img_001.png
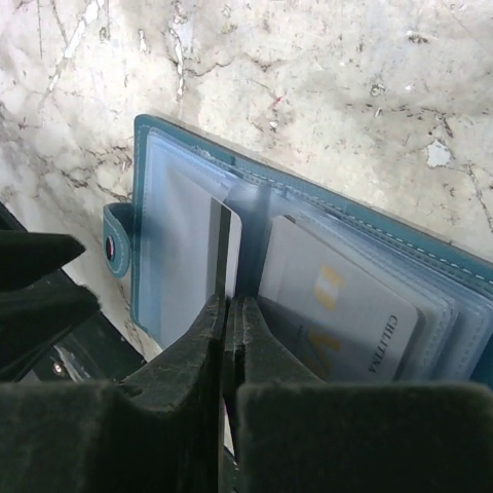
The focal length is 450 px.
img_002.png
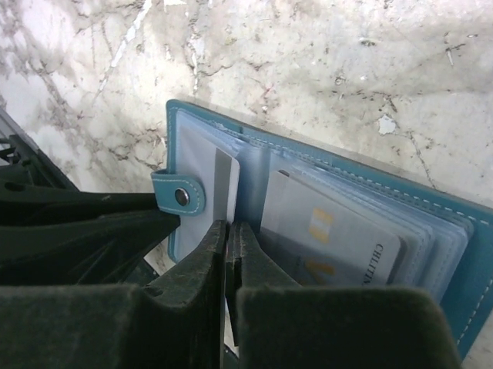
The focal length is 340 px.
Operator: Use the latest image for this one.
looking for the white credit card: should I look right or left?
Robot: right
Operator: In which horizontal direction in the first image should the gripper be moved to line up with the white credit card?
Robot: right
